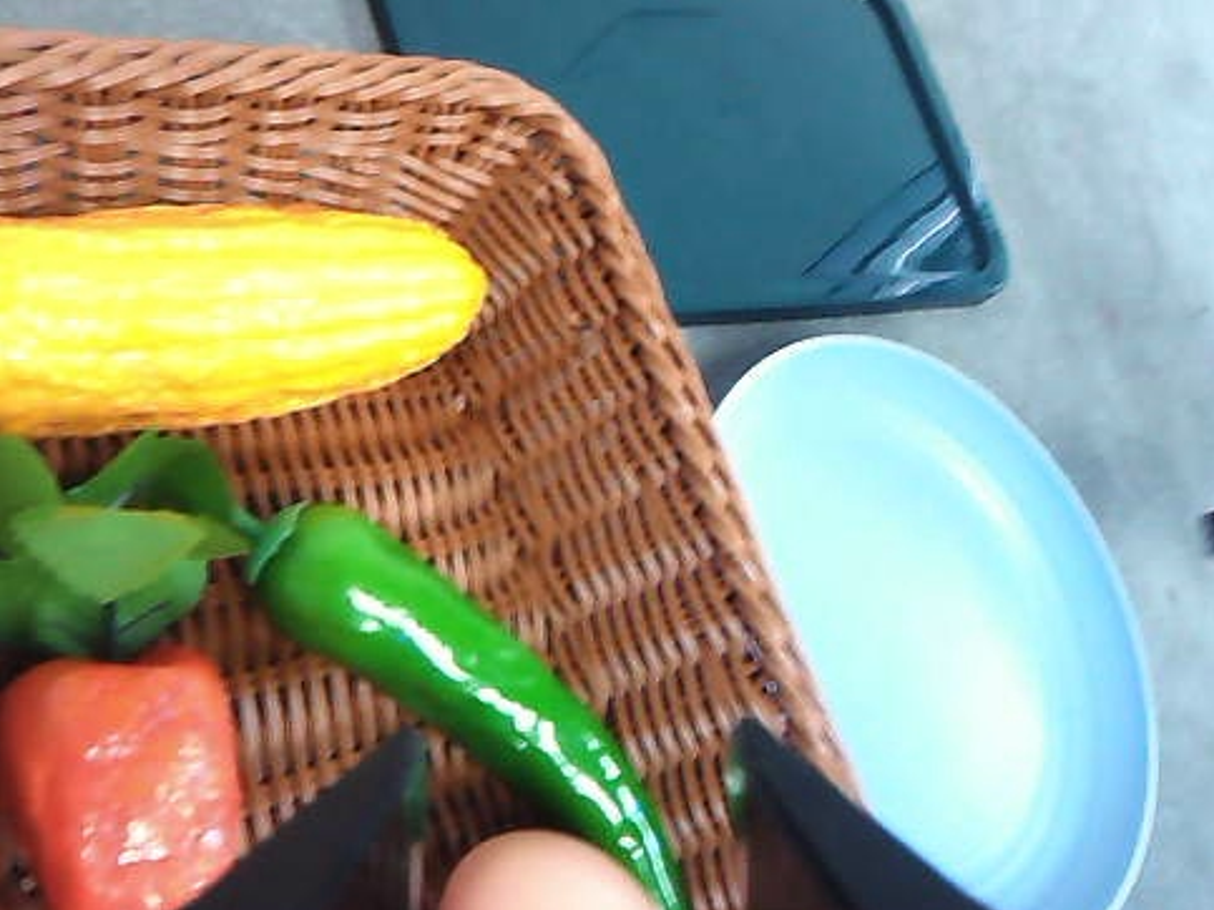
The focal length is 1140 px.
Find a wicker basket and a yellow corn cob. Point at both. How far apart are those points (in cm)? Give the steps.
Wicker basket: pixel (546, 461), depth ≈ 30.3 cm
Yellow corn cob: pixel (121, 317), depth ≈ 21.8 cm
Offset in the image plane ≈ 8.2 cm
Depth offset = 30.3 - 21.8 = 8.5 cm
Straight-line distance = sqrt(offset in the image plane^2 + depth offset^2) = sqrt(8.2^2 + 8.5^2) = 11.8 cm
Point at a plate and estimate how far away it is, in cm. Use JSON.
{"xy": [938, 556], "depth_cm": 41.4}
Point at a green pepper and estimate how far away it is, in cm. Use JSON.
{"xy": [335, 579], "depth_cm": 24.1}
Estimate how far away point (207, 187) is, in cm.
26.9
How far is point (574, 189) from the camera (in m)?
0.297
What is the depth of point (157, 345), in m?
0.223
